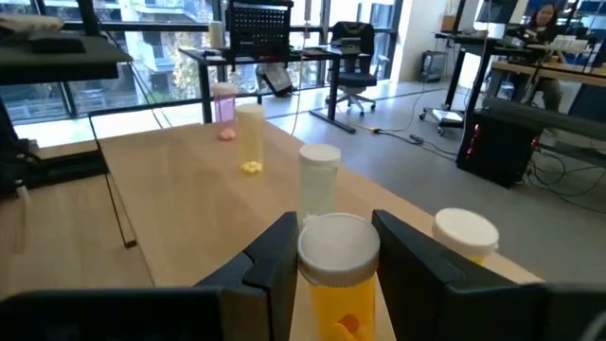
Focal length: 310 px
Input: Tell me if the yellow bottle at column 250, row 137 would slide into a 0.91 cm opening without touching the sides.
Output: no
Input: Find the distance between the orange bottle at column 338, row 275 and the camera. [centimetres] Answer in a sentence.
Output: In camera coordinates, the orange bottle at column 338, row 275 has a depth of 8.4 cm.
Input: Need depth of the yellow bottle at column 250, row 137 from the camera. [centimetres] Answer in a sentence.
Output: The camera is separated from the yellow bottle at column 250, row 137 by 26.8 cm.
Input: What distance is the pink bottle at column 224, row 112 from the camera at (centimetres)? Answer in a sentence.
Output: The distance from the camera to the pink bottle at column 224, row 112 is 34.3 cm.
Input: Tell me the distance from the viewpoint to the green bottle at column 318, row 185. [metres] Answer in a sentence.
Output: Along the camera's viewing axis, the green bottle at column 318, row 185 is 0.193 m out.
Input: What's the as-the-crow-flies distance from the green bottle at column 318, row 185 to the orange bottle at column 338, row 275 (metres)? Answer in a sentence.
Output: A straight line from the green bottle at column 318, row 185 to the orange bottle at column 338, row 275 would be 0.111 m long.
